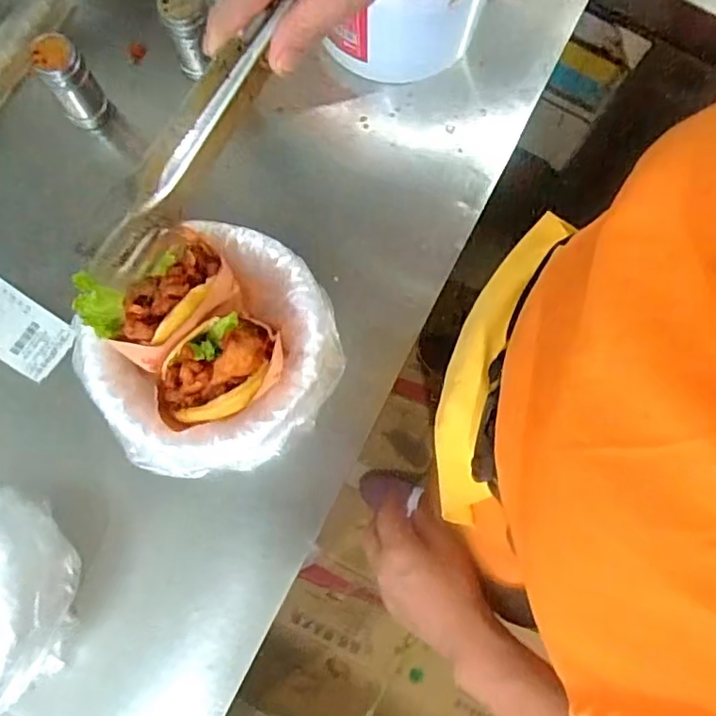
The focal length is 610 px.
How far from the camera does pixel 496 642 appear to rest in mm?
425

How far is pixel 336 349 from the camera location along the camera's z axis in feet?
1.600

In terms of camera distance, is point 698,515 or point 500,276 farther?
point 500,276

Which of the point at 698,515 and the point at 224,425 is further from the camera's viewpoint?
the point at 224,425

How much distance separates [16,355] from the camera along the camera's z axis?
0.517 m

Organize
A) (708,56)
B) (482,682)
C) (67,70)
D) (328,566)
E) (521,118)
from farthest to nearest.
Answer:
1. (328,566)
2. (708,56)
3. (521,118)
4. (67,70)
5. (482,682)

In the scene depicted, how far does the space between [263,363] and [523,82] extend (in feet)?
1.316

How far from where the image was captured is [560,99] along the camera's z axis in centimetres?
85.1

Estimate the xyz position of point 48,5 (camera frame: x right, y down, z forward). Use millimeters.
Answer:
(-300, -342, 591)

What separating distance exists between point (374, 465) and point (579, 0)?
2.999 feet

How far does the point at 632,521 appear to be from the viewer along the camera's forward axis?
0.726 feet

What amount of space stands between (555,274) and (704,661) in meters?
0.200

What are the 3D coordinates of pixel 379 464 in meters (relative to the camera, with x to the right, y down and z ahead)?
(0.045, 0.227, 1.292)

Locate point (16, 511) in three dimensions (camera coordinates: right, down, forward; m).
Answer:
(-0.242, 0.109, 0.432)

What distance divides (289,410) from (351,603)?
0.935 m

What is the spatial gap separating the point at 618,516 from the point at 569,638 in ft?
0.199

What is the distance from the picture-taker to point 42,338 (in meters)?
0.524

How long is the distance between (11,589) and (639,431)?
0.395 m

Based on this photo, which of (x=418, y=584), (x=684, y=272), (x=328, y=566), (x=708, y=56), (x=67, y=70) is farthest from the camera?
(x=328, y=566)

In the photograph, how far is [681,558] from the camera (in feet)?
0.669

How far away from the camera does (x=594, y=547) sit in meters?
0.236

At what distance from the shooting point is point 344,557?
4.151 feet
